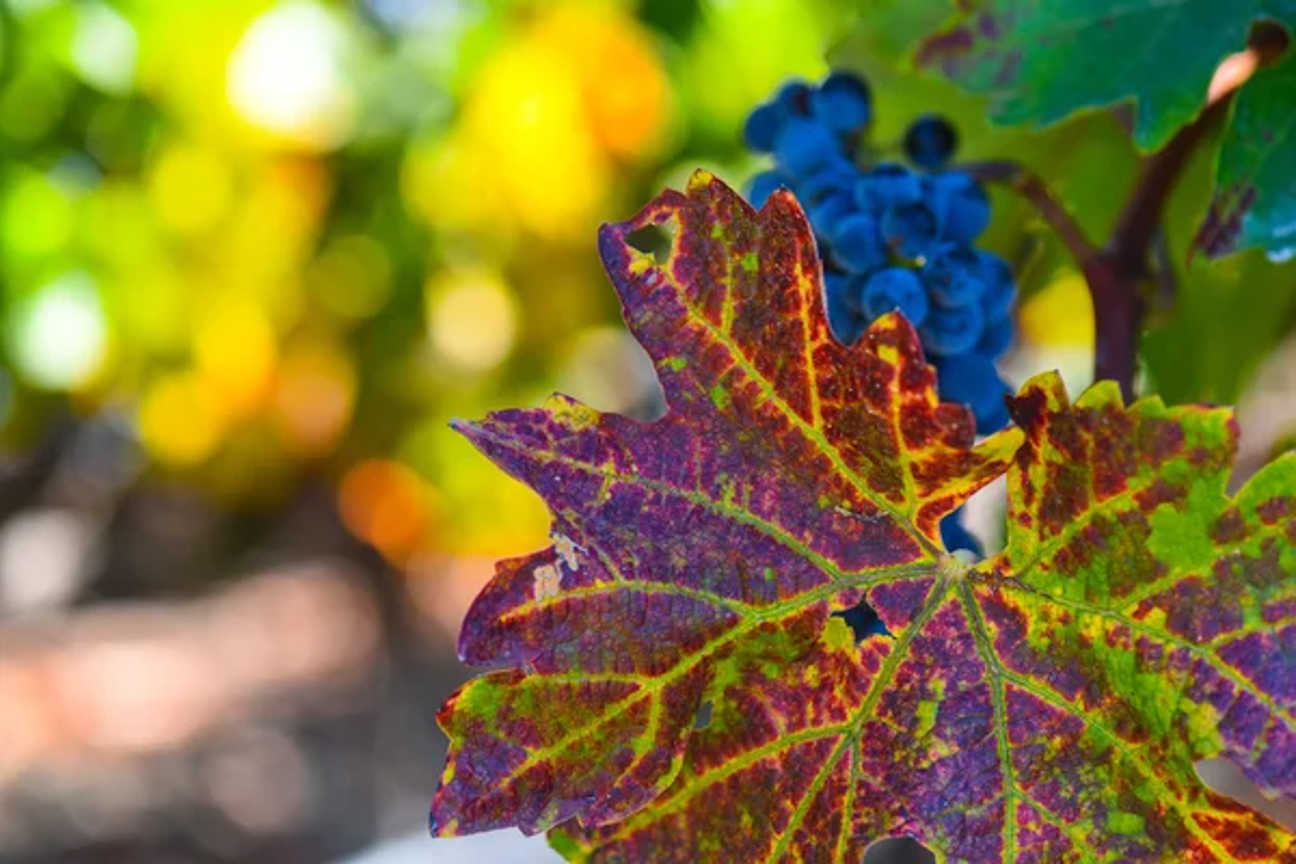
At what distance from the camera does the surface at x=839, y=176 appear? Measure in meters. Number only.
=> 0.383
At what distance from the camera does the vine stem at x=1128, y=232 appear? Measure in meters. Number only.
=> 0.368
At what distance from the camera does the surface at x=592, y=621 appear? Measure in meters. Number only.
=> 0.306
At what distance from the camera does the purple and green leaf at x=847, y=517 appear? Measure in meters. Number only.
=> 0.316
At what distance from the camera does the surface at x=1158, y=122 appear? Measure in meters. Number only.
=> 0.346
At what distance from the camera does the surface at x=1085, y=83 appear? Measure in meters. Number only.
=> 0.357
